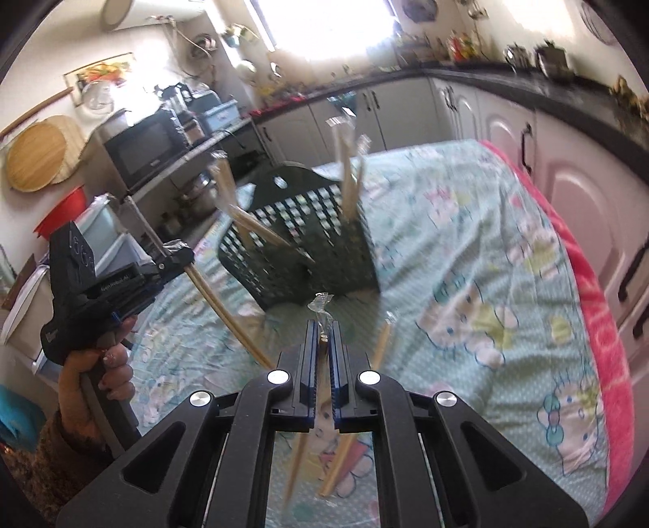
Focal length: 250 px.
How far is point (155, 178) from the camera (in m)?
0.85
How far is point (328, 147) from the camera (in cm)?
163.9
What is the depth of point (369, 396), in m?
0.07
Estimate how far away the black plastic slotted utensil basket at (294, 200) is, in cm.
32.2
